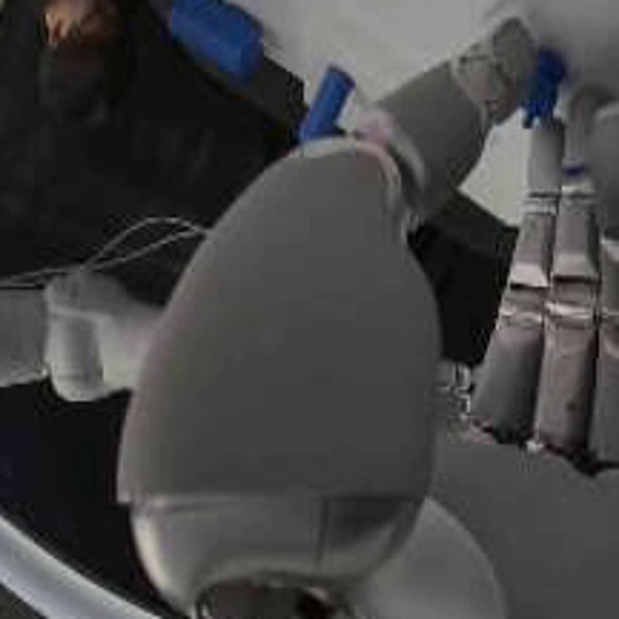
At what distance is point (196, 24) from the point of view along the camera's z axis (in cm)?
23.4

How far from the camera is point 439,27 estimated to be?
0.394 feet

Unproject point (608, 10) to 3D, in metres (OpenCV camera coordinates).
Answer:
(0.073, -0.061, 0.066)

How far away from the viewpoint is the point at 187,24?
0.237 m

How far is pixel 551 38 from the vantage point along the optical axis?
91 millimetres

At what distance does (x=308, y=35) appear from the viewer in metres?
0.209

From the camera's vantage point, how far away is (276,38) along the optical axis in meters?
0.247

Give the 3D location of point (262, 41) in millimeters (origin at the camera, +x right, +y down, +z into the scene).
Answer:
(-43, -151, 263)

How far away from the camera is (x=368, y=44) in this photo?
16.6cm

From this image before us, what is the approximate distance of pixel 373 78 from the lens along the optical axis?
0.192 meters

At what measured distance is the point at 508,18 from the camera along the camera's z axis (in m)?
0.091

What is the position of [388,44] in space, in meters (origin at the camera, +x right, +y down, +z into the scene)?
(0.030, -0.094, 0.155)
